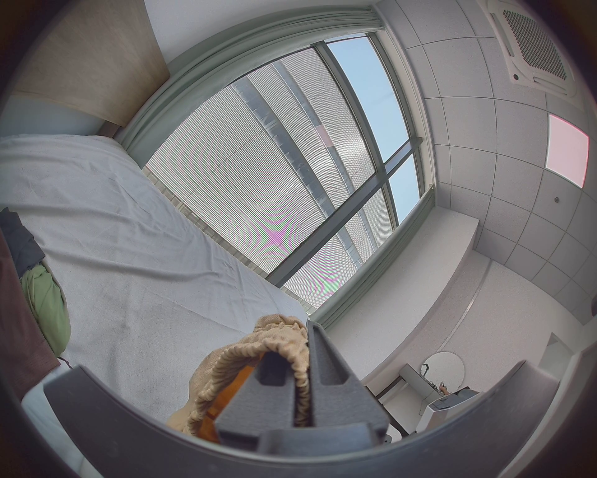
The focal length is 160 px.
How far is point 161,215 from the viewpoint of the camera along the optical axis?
23.24 inches

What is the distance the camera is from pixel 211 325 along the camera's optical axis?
412 millimetres

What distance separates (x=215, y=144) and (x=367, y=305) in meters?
2.25

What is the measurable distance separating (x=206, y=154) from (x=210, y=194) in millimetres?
269

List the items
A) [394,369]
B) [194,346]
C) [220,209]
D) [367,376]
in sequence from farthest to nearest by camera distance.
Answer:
[394,369] > [367,376] > [220,209] > [194,346]

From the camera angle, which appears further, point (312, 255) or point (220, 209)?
point (312, 255)

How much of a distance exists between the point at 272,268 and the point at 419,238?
2.13 meters

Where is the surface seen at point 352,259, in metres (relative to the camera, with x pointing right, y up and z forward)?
(0.639, -0.237, 1.832)

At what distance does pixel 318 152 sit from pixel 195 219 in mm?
1089

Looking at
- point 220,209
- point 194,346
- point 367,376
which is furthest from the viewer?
point 367,376

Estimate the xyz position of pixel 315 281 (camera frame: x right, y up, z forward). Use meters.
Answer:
(0.184, -0.449, 1.677)

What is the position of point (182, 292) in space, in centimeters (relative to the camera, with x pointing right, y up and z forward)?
(-35.1, -16.2, 40.9)

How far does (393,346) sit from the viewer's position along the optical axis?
1.40m

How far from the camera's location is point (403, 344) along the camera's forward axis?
1482 mm

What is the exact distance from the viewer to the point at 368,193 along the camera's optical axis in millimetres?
1516

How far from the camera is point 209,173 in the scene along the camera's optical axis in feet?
3.06

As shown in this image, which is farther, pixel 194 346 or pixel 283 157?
pixel 283 157

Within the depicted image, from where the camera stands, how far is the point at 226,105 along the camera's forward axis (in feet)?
2.63

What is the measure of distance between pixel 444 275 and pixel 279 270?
1997mm

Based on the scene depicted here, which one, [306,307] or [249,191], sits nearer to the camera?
[249,191]

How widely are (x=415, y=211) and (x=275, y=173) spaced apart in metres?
1.98

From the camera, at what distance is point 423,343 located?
1637mm

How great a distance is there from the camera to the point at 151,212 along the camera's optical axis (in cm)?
52.6
